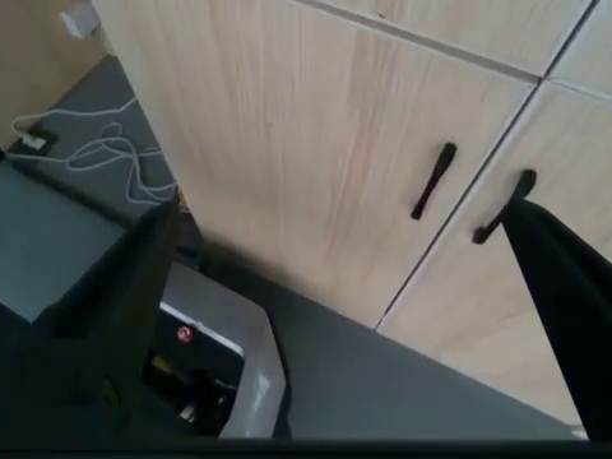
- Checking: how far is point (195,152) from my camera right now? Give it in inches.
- Approx. 27.0 inches.
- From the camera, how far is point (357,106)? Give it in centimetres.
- Approx. 41.3 centimetres.
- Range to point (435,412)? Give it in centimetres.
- Approx. 92.6 centimetres.
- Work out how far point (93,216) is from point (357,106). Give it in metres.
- Approx. 0.948 metres.
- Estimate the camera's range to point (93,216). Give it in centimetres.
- Approx. 112.8 centimetres.
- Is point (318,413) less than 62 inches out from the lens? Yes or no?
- Yes.
